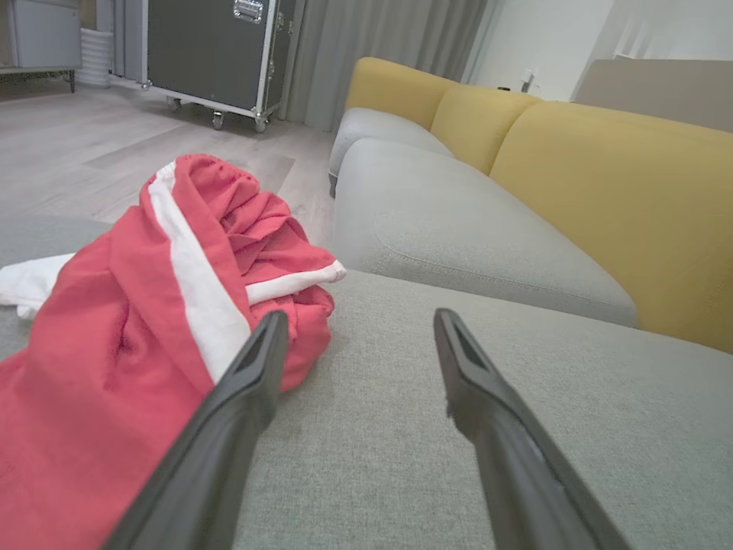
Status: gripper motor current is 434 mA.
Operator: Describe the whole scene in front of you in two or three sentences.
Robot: A crumpled red piece of fabric with white stripes lies on a grey sofa, with a bit of white cloth beside it. The sofa has yellow backrests and stands on a light wood-look floor. In the background there are a dark case on wheels and grey curtains.
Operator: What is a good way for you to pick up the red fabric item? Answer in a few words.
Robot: Pinch a raised fold and lift gently.
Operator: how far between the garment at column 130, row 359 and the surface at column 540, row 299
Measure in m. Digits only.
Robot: 0.62
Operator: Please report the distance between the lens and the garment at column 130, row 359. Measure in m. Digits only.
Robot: 0.18
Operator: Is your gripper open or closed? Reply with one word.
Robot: Open
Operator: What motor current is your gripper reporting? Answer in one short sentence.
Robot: My gripper motor current is 434 mA.
